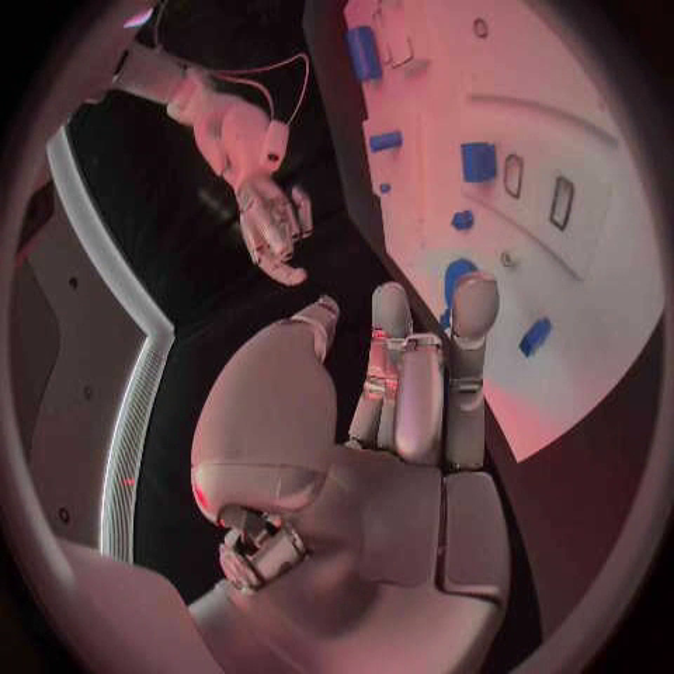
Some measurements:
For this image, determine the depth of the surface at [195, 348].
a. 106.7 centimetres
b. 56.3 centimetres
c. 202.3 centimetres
a.
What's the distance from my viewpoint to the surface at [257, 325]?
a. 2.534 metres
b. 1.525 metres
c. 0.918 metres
c.
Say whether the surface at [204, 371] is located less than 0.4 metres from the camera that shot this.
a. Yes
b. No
b.
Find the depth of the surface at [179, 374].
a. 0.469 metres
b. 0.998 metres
b.
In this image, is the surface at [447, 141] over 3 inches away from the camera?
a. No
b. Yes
b.
